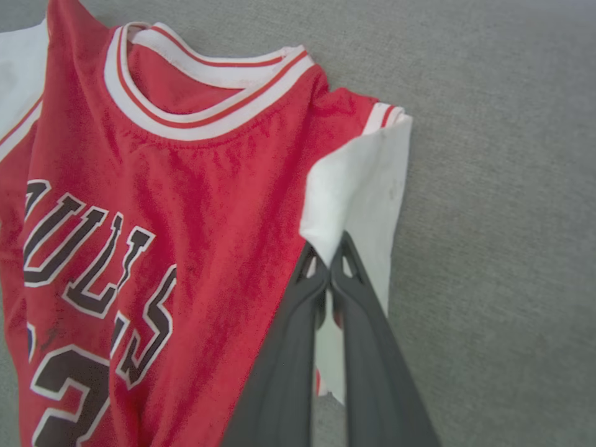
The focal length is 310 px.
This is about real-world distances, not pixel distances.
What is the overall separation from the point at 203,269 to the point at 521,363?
17.5 centimetres

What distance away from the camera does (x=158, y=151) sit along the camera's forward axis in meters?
0.192

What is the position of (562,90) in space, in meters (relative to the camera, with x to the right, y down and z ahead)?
(0.166, -0.084, 0.170)

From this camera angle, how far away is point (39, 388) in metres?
0.153

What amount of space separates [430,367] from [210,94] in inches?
8.24

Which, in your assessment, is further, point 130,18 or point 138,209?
point 130,18

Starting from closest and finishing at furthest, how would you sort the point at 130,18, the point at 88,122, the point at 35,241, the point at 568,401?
the point at 568,401, the point at 35,241, the point at 88,122, the point at 130,18

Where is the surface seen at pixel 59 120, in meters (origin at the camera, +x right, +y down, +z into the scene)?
(-0.158, -0.069, 0.208)

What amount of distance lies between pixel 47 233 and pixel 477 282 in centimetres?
24.0

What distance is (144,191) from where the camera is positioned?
18.6cm

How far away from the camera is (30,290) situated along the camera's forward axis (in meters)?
0.168

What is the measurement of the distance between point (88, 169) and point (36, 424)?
0.469 ft

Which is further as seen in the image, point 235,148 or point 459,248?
point 235,148

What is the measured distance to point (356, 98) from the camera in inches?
7.11

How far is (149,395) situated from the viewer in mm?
168

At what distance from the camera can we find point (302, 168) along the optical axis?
0.587 feet

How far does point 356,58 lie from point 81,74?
0.626ft

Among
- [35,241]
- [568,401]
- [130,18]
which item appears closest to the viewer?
[568,401]

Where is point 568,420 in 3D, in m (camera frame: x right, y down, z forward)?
(0.134, 0.098, 0.133)

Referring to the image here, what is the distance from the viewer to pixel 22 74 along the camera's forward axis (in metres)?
0.251

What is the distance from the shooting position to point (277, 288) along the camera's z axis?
165mm

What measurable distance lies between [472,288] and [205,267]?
0.480 ft

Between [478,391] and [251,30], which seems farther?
[251,30]
